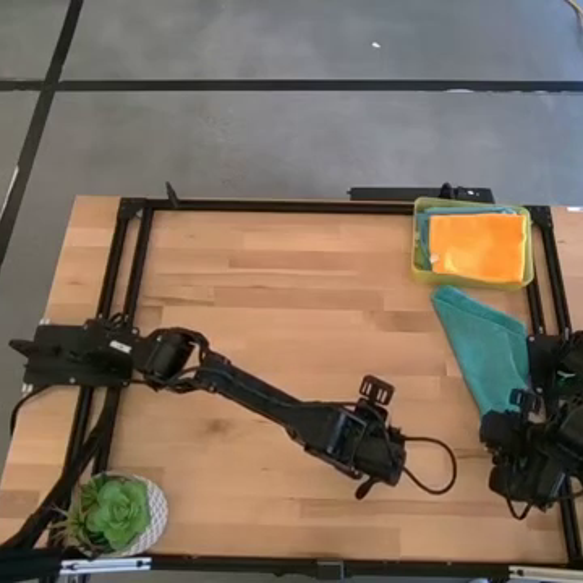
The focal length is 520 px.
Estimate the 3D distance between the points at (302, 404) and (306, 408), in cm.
1.0
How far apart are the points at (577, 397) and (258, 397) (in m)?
0.461
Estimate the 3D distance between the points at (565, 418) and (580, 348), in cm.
20.5
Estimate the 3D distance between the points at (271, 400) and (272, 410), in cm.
1.3
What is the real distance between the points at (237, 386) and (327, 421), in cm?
13.9
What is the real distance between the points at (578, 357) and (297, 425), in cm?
50.9
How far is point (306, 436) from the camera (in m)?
0.722
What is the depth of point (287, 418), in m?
0.723
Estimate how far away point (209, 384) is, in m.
0.693
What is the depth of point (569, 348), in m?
0.905
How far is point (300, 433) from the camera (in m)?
0.721
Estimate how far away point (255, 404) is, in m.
0.711
